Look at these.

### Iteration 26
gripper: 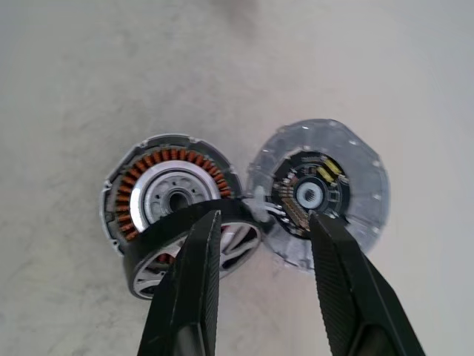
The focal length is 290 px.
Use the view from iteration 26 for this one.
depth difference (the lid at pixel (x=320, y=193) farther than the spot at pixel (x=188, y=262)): 78 millimetres.

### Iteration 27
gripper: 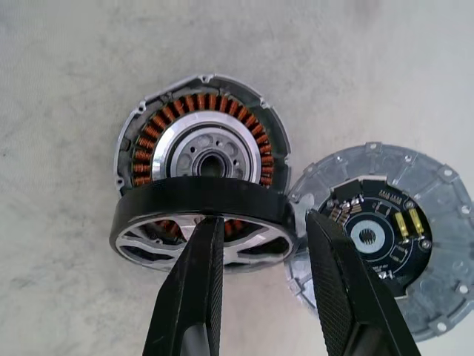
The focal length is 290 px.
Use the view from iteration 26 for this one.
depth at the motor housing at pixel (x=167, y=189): 184 millimetres.
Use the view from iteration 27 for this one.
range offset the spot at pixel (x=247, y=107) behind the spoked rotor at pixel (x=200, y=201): 52 millimetres.
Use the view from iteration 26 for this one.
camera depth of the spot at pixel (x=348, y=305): 66 millimetres.
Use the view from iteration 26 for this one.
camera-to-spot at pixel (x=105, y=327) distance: 181 millimetres.
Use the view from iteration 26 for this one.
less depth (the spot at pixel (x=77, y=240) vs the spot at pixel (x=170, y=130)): The spot at pixel (x=77, y=240).
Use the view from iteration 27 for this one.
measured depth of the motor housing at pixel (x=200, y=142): 134 millimetres.
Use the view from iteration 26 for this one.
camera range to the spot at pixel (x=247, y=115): 256 millimetres.
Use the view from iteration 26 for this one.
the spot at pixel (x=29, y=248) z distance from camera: 182 millimetres.
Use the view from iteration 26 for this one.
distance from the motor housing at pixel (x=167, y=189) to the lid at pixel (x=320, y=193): 93 millimetres.
